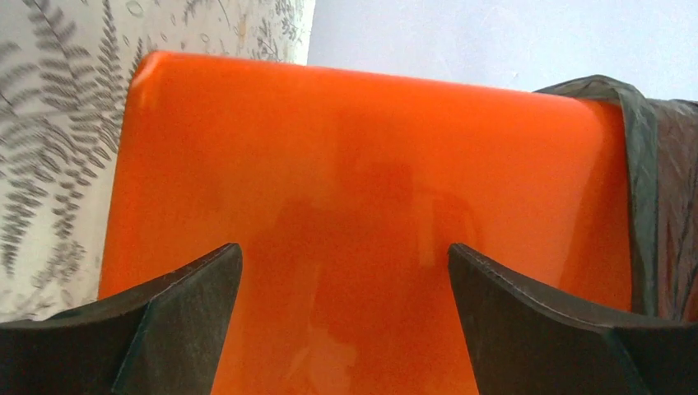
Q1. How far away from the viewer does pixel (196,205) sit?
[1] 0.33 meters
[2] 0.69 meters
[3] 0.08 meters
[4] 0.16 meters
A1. [4] 0.16 meters

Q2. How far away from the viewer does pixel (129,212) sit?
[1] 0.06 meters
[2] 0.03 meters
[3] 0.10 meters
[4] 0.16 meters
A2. [4] 0.16 meters

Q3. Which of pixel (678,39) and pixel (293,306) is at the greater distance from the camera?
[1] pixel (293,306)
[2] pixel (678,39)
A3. [2] pixel (678,39)

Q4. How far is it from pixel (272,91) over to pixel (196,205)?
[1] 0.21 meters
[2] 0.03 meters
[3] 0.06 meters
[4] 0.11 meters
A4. [3] 0.06 meters

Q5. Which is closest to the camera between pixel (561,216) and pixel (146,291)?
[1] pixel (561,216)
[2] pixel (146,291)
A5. [2] pixel (146,291)

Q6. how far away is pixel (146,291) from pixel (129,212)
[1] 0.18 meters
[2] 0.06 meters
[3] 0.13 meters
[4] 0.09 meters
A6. [4] 0.09 meters

